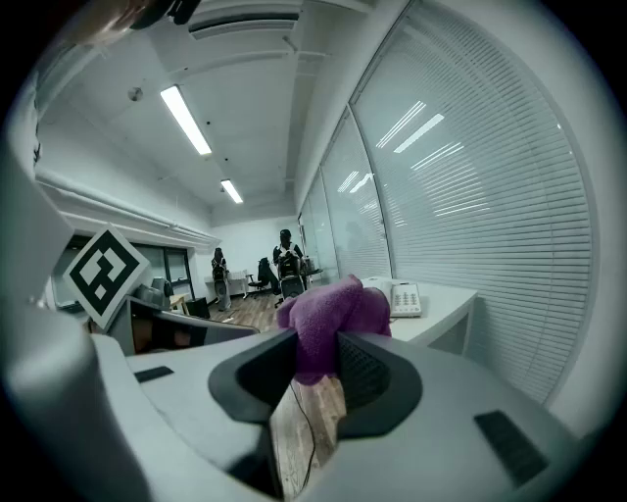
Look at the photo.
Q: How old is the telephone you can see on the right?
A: Can't tell from the photo.
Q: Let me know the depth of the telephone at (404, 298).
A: 51.0cm
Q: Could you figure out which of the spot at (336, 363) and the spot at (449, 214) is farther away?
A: the spot at (449, 214)
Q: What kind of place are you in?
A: An indoor office.
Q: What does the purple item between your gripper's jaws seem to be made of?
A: It seems to be made of a soft, fuzzy fabric.
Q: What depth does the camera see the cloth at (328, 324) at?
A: 9.6cm
